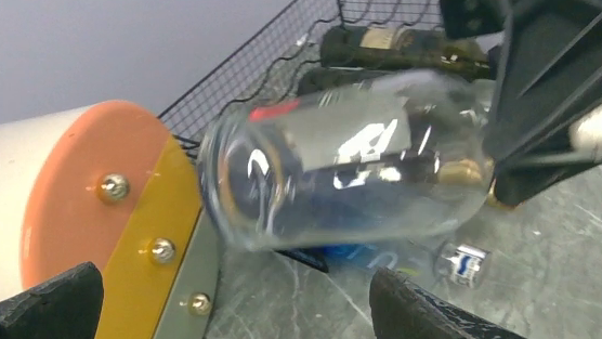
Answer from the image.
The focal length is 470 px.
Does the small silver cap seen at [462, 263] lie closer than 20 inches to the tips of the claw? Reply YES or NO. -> YES
